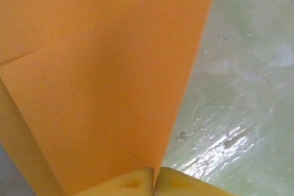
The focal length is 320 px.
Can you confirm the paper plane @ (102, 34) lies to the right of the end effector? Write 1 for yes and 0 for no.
0
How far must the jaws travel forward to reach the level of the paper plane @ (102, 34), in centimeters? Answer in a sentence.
To be level with the paper plane @ (102, 34), the gripper must still advance 1.6 cm.
